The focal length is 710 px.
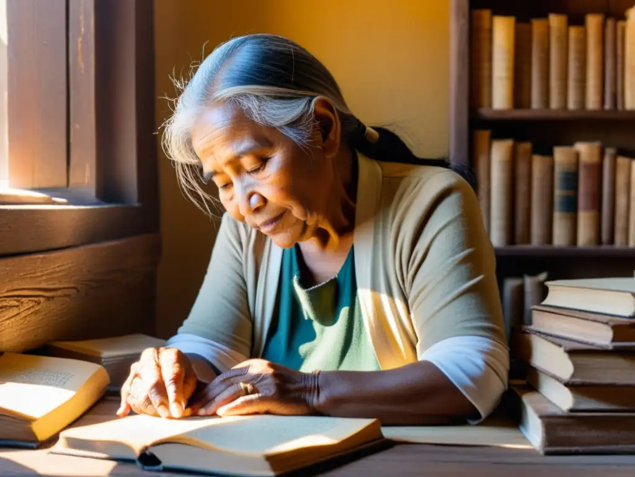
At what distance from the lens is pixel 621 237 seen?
6.64 feet

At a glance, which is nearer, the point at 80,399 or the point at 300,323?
the point at 80,399

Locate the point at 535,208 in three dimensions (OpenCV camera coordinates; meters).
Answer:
(0.62, -0.08, 2.03)

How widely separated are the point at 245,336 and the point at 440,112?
1.13 metres

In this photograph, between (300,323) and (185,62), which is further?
(185,62)

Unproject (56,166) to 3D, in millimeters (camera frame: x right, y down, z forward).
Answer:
(-666, -184, 1820)

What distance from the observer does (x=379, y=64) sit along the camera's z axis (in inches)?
87.7

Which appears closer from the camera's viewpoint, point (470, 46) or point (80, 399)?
point (80, 399)

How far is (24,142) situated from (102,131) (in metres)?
0.19

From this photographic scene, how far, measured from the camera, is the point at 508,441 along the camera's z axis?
945mm

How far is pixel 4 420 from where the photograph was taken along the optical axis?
3.19 ft

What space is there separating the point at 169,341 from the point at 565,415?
31.3 inches

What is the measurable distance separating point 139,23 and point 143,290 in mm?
729

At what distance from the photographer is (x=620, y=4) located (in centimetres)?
216

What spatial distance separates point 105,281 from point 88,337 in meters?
0.14

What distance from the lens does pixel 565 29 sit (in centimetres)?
200

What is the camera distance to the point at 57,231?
1.48 metres

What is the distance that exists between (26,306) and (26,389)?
0.31m

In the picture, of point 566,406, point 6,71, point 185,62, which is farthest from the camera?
point 185,62

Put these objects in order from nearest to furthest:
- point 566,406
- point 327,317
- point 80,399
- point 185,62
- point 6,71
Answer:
point 566,406 → point 80,399 → point 327,317 → point 6,71 → point 185,62

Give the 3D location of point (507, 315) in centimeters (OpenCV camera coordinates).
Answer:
(55, 22, 208)

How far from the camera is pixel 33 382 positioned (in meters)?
1.14

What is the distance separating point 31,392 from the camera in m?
1.08
